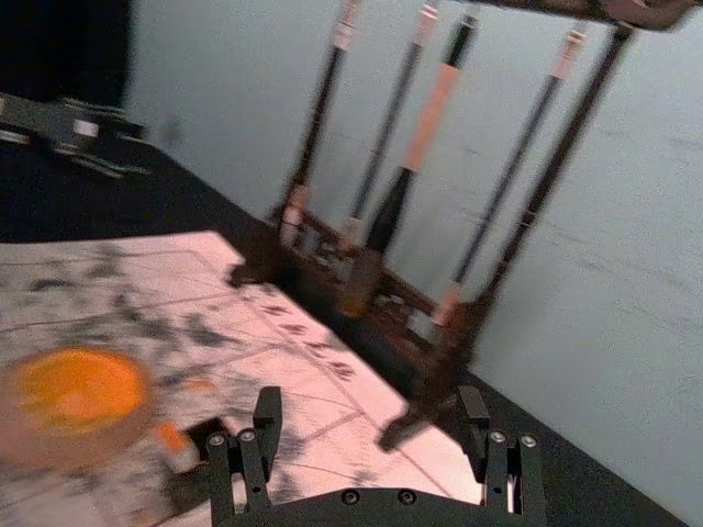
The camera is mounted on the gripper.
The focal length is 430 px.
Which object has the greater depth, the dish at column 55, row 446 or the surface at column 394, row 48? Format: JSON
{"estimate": "surface at column 394, row 48"}

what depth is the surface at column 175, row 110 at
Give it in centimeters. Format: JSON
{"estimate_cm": 83.0}

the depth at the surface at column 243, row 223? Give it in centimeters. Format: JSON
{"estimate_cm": 65.9}

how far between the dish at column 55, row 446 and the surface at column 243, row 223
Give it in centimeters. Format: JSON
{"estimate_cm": 44.5}

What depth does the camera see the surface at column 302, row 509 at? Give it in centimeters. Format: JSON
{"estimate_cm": 9.9}

